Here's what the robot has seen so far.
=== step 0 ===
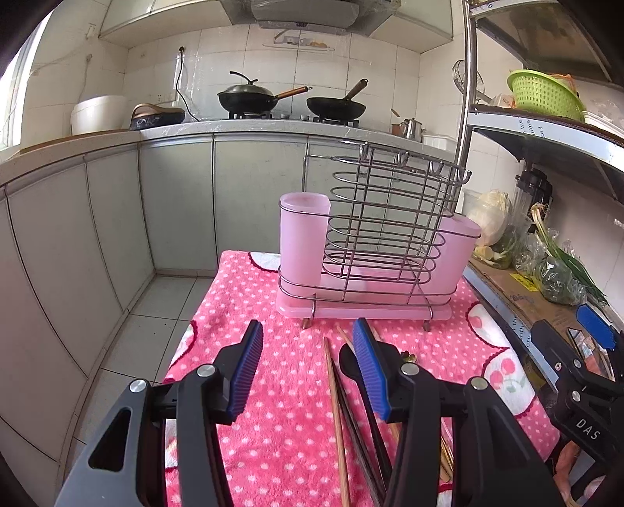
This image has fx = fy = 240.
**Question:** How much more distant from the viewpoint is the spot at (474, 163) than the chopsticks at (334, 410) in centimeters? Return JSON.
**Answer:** {"estimate_cm": 65.7}

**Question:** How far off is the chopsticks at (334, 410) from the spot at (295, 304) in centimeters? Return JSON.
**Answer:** {"estimate_cm": 14.7}

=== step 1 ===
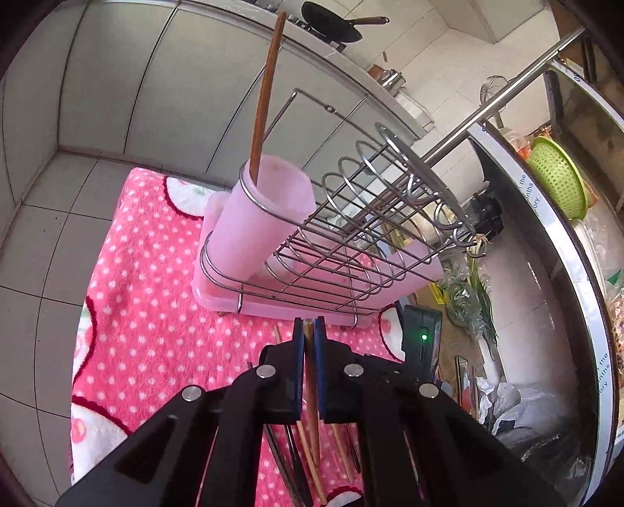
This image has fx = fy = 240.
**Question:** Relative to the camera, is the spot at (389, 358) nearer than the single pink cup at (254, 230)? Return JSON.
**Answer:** {"estimate": false}

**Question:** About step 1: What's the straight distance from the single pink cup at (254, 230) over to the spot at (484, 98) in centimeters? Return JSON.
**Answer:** {"estimate_cm": 68.7}

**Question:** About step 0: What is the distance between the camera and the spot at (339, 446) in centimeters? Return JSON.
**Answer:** {"estimate_cm": 17.7}

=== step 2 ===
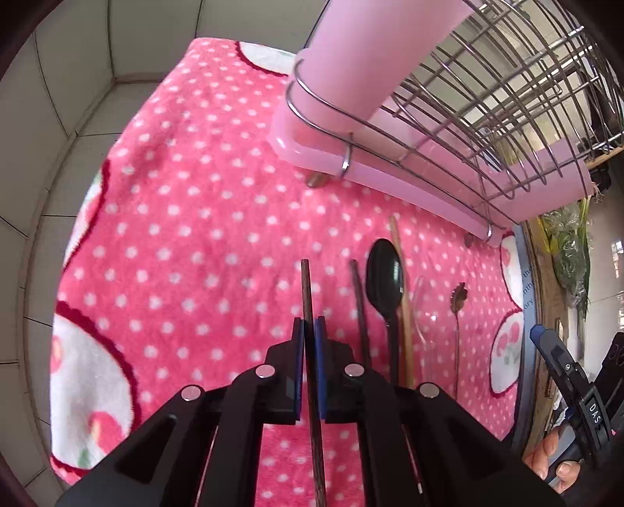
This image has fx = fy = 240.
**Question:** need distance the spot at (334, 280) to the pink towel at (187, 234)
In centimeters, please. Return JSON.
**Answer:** {"estimate_cm": 9.7}

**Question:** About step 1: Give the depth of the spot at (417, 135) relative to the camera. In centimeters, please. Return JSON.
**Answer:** {"estimate_cm": 96.2}

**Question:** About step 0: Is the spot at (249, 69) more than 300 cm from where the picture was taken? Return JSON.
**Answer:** {"estimate": false}

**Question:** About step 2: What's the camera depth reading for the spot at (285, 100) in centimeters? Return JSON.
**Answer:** {"estimate_cm": 13.2}

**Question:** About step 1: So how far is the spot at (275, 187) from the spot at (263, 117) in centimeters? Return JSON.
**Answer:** {"estimate_cm": 5.4}

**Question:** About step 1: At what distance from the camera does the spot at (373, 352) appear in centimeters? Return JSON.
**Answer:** {"estimate_cm": 37.7}

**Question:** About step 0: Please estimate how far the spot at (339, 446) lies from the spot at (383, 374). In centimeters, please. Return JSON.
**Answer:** {"estimate_cm": 16.7}

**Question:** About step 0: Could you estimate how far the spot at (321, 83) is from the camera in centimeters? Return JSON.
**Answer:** {"estimate_cm": 119.9}

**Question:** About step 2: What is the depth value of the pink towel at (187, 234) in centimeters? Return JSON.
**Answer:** {"estimate_cm": 12.8}

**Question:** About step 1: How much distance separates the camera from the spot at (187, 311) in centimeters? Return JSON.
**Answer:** {"estimate_cm": 23.5}

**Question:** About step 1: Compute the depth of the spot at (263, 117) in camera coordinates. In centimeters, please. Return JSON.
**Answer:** {"estimate_cm": 12.3}

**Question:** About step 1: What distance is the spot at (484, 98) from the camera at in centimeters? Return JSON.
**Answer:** {"estimate_cm": 39.0}

